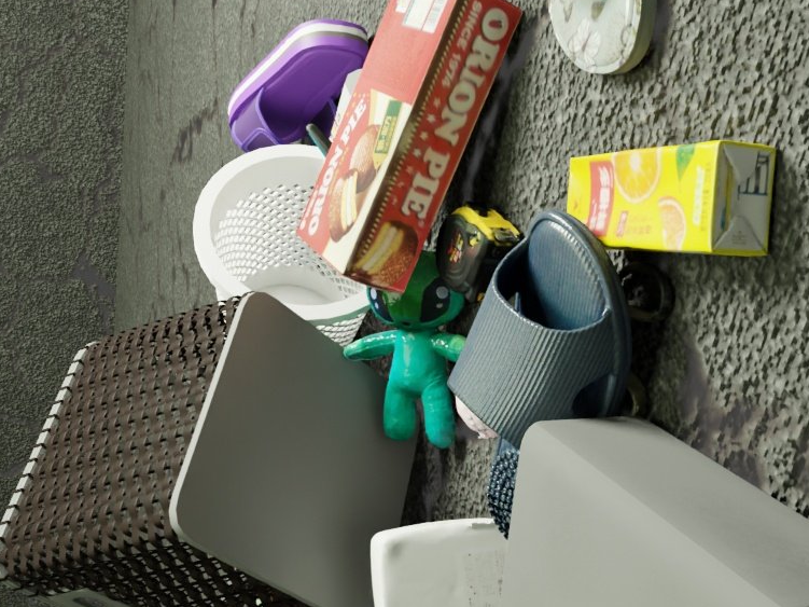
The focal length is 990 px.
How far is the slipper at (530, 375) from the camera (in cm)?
63.1
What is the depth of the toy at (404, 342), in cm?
83.6
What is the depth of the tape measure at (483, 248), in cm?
76.3
